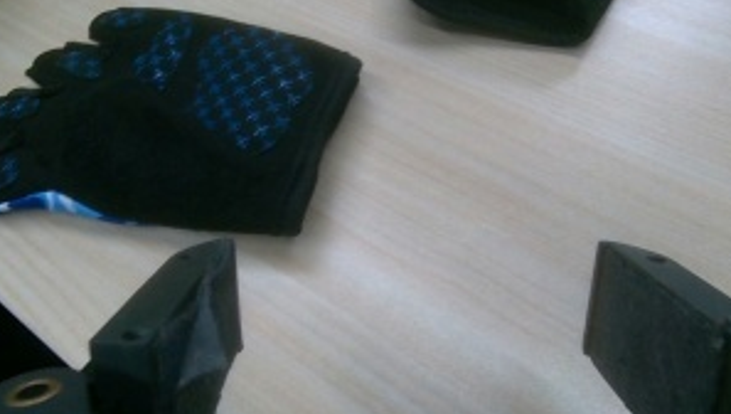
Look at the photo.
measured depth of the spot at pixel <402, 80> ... 7.1 inches
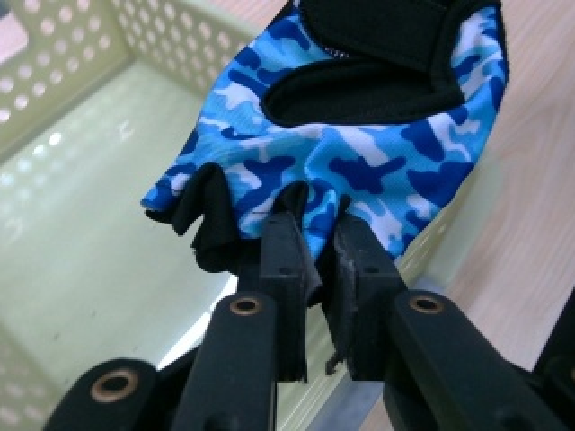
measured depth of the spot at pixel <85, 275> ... 9.0 inches
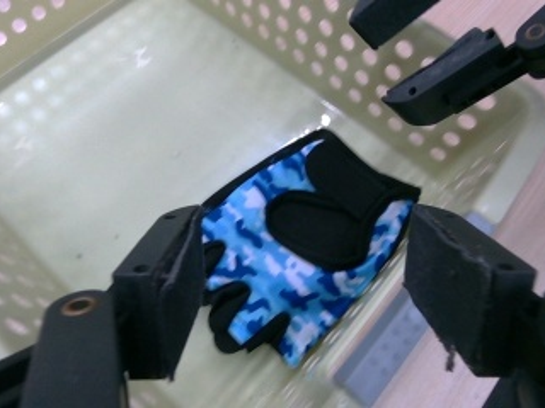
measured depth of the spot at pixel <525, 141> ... 5.7 inches
